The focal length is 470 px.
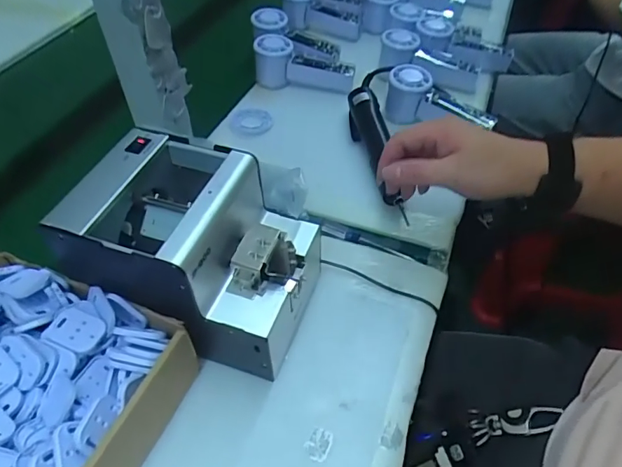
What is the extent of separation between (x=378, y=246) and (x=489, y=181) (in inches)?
5.48

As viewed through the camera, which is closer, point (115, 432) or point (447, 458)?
point (115, 432)

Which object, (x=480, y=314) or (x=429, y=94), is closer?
(x=429, y=94)

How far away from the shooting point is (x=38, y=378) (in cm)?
34.8

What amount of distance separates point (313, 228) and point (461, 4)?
66.7cm

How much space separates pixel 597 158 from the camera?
1.336ft

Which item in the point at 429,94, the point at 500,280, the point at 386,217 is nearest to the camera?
the point at 386,217

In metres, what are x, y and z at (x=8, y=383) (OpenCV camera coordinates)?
(-0.220, 0.109, 0.343)

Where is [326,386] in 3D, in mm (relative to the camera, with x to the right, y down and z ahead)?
(14, 133, 411)

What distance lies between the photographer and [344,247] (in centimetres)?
51.1

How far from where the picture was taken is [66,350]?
356 mm

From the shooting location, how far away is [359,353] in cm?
43.4

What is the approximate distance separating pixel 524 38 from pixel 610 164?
2.370 ft

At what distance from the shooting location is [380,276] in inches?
18.92

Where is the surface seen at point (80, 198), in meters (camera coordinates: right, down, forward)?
(-0.191, -0.029, 0.391)

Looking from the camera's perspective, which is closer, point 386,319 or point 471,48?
point 386,319

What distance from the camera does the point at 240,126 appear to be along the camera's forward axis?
2.139 feet

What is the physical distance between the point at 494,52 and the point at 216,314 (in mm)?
595

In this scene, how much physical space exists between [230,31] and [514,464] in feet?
2.44

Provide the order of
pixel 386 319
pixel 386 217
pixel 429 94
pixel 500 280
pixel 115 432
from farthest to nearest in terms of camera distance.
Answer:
pixel 500 280 > pixel 429 94 > pixel 386 217 > pixel 386 319 > pixel 115 432

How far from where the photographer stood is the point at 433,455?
476 mm

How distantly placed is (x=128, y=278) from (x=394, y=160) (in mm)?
256

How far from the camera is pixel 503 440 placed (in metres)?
0.43
